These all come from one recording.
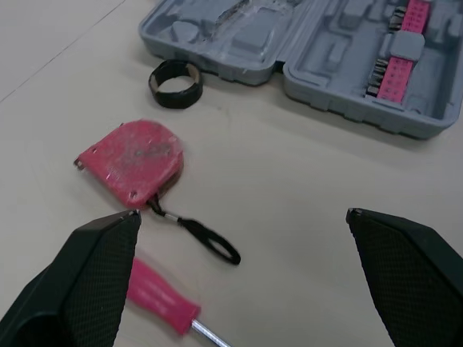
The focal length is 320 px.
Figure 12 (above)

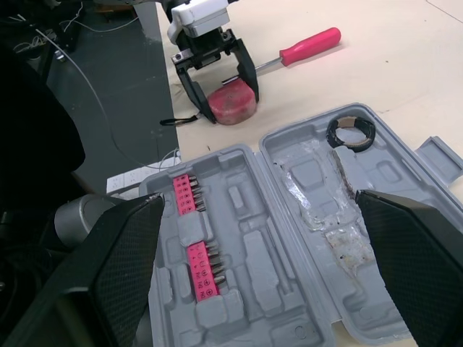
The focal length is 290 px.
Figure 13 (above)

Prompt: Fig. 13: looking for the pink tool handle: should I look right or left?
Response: right

